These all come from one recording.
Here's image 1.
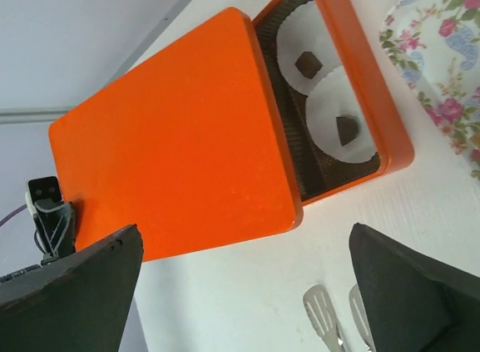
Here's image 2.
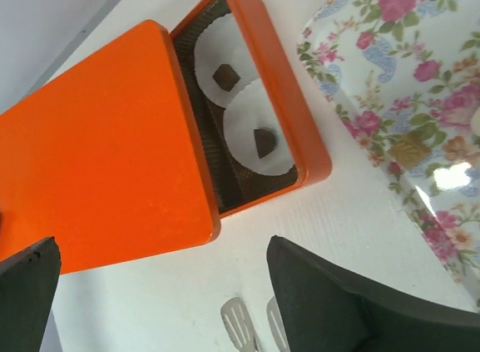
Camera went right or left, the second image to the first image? left
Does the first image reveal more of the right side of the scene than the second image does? no
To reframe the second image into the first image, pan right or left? left
